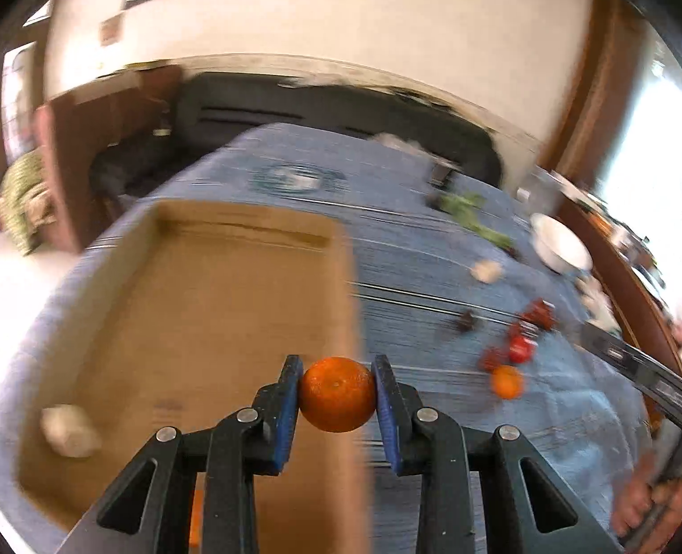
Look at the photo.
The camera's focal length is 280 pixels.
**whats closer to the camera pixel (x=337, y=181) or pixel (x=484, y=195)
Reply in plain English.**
Pixel (x=337, y=181), by the look of it.

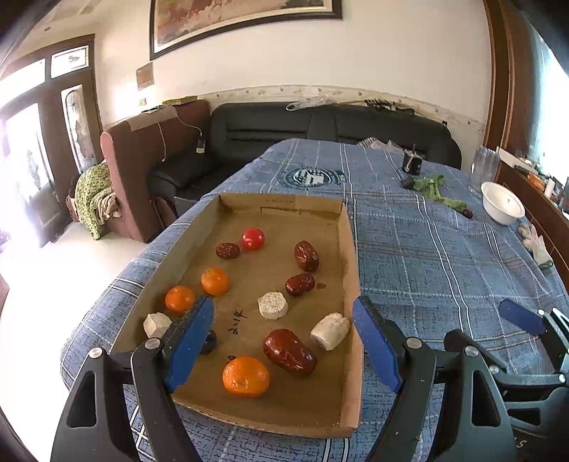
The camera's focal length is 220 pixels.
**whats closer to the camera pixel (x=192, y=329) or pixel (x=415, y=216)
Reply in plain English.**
Pixel (x=192, y=329), by the look of it.

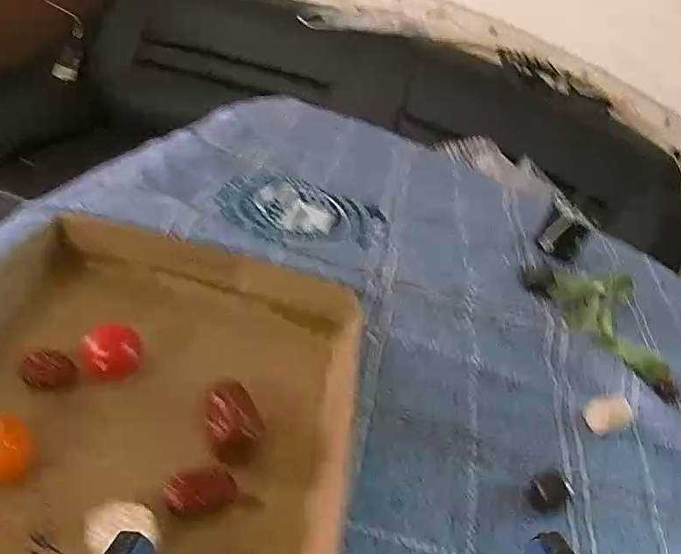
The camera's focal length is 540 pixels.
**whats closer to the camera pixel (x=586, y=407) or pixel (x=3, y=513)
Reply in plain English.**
Pixel (x=3, y=513), by the look of it.

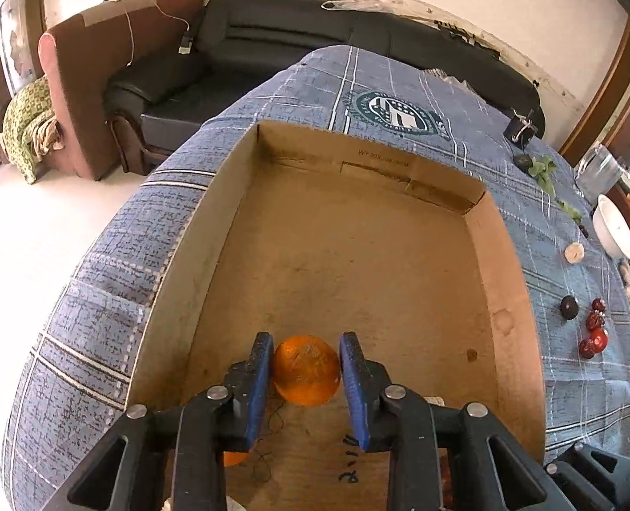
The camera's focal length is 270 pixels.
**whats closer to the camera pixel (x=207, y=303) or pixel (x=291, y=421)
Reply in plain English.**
Pixel (x=291, y=421), by the look of it.

